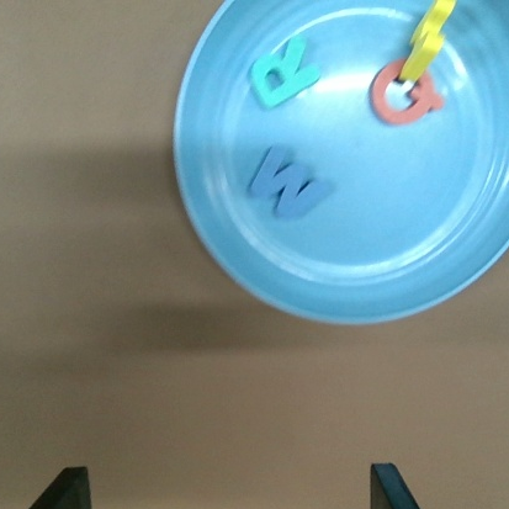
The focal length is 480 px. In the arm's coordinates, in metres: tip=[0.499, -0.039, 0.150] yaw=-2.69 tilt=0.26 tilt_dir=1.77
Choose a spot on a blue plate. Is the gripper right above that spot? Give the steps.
Blue plate: pixel (434, 196)
Where the gripper would land: (258, 302)
Error right in the image: about 0.102 m
Error up in the image: about 0.069 m
Image right, in the arm's axes = (cos(yaw), sin(yaw)) = (cos(-2.69), sin(-2.69)) = (-0.900, -0.436)
Image up, in the arm's axes = (-sin(yaw), cos(yaw)) = (0.436, -0.900)
Move = error right * image right + error up * image up = 0.102 * (-0.900, -0.436) + 0.069 * (0.436, -0.900) = (-0.062, -0.107) m
Target = tip + move = (0.499, -0.039) + (-0.062, -0.107) = (0.437, -0.146) m
Length of the move = sqrt((-0.062)^2 + (-0.107)^2) = 0.124 m
Lined up (within 0.02 m)? 0.124 >= 0.02, so no
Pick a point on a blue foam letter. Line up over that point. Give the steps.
Blue foam letter: pixel (302, 194)
Where the gripper would land: (258, 302)
Error right in the image: about 0.026 m
Error up in the image: about 0.071 m
Image right, in the arm's axes = (cos(yaw), sin(yaw)) = (cos(-2.69), sin(-2.69)) = (-0.900, -0.436)
Image up, in the arm's axes = (-sin(yaw), cos(yaw)) = (0.436, -0.900)
Move = error right * image right + error up * image up = 0.026 * (-0.900, -0.436) + 0.071 * (0.436, -0.900) = (0.008, -0.075) m
Target = tip + move = (0.499, -0.039) + (0.008, -0.075) = (0.507, -0.114) m
Length of the move = sqrt(0.008^2 + (-0.075)^2) = 0.075 m
Already lined up (within 0.02 m)? 0.075 >= 0.02, so no
